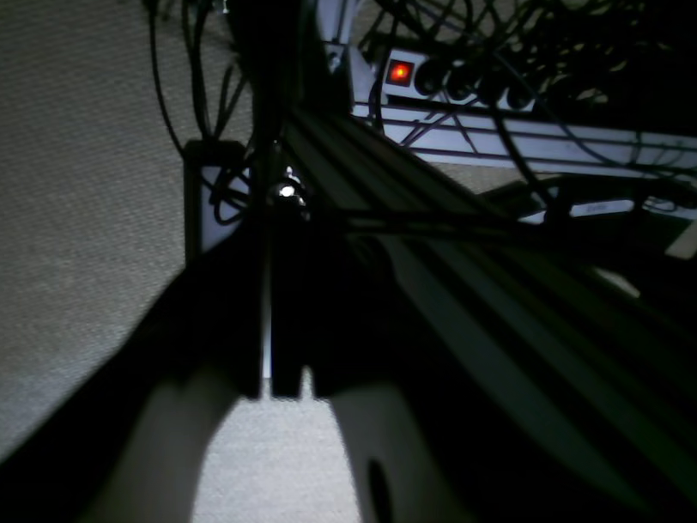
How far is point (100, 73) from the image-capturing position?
0.609 metres

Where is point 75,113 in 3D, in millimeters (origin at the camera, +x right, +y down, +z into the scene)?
(-384, -209, 618)

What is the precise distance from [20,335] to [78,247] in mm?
196

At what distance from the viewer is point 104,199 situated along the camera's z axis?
0.676 meters

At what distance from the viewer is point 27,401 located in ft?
2.541

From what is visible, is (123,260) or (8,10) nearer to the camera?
(8,10)

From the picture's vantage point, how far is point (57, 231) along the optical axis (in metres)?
0.673

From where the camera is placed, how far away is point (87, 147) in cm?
64.0

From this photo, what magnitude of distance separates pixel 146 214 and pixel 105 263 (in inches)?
4.31

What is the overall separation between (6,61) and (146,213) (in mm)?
269

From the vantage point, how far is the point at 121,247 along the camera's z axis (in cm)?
71.5

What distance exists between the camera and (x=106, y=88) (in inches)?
24.32

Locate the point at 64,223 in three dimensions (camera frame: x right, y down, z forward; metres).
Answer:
(-0.438, -0.059, 0.672)

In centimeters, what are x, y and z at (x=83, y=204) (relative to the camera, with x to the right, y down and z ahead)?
(-40.5, -8.7, 67.0)

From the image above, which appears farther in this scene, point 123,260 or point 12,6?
point 123,260

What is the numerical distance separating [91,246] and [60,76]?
0.826 ft

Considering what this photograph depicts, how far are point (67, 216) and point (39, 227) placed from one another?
0.045 metres

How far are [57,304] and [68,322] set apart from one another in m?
0.038

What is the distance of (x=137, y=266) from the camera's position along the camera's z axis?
2.413 ft

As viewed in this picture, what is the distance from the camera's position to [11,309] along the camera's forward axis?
70.0 cm
